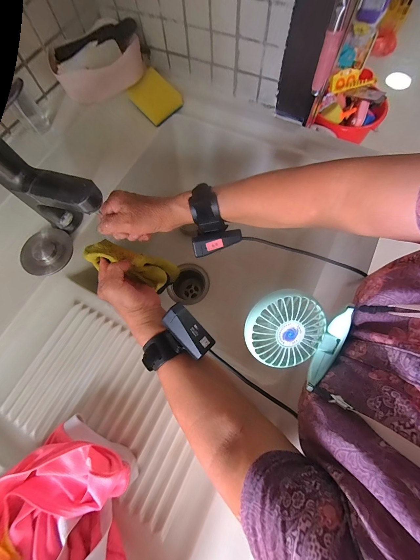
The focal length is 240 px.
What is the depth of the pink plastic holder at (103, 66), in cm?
44.8
